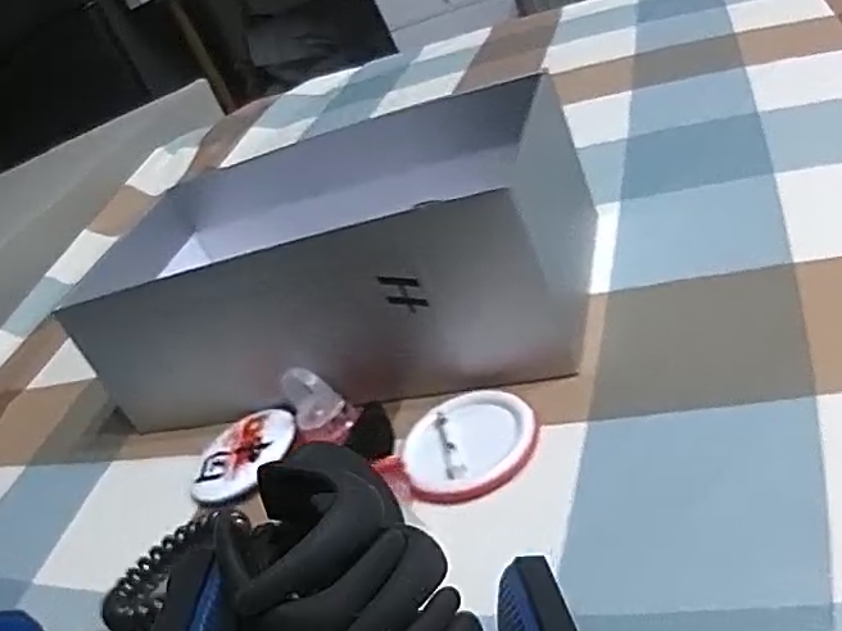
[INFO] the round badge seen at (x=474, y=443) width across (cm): 3.9
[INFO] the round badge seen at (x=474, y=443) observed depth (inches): 8.7
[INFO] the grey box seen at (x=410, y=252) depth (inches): 8.5
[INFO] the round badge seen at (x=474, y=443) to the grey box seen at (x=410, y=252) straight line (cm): 5.6
